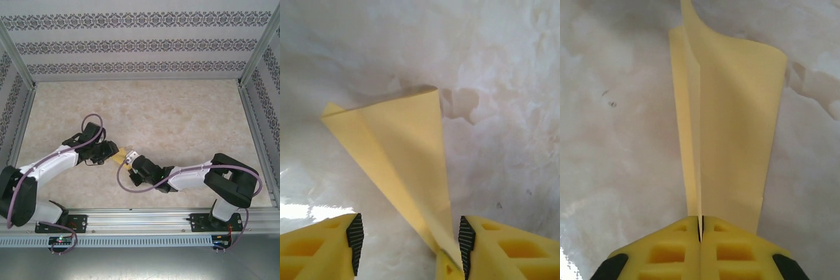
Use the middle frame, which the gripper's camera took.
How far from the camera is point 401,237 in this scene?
183mm

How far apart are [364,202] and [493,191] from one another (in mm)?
138

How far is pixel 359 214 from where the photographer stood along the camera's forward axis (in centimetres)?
9.2

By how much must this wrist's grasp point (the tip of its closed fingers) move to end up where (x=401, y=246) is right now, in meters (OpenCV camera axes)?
(-0.012, 0.052, 0.092)

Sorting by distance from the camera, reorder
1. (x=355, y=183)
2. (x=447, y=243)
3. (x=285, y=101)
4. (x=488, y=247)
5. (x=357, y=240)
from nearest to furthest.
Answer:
(x=488, y=247) < (x=357, y=240) < (x=285, y=101) < (x=355, y=183) < (x=447, y=243)

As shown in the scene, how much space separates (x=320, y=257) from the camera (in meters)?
0.059

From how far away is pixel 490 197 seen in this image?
9.29 inches

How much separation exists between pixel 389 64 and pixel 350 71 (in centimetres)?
2.5

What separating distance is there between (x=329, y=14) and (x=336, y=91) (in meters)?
0.040

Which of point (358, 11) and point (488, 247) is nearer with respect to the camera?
point (488, 247)

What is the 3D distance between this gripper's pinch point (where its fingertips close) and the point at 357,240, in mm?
22

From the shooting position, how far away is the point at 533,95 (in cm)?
23.3

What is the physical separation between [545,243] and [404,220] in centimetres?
12.6

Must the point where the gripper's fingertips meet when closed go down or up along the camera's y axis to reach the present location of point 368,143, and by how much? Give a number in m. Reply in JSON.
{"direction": "up", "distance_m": 0.033}

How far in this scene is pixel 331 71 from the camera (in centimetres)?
12.5

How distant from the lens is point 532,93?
0.759 ft

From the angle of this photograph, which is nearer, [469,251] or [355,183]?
[469,251]

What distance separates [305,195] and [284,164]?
2.3 cm

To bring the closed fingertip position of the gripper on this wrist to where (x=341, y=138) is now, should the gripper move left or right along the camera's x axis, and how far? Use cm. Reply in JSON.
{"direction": "left", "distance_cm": 4.4}

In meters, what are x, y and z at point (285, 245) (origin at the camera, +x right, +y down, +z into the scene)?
(-0.040, 0.031, 0.065)

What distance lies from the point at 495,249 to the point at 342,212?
0.112 m

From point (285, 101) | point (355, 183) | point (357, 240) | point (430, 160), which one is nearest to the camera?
point (357, 240)

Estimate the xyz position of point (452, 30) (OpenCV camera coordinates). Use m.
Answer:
(0.023, -0.077, 0.162)

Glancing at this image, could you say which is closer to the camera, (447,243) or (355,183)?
(355,183)

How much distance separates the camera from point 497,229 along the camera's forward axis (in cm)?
7.7

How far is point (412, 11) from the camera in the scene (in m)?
0.142

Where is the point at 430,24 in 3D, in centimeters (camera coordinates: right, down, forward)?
(0.7, -7.6, 15.1)
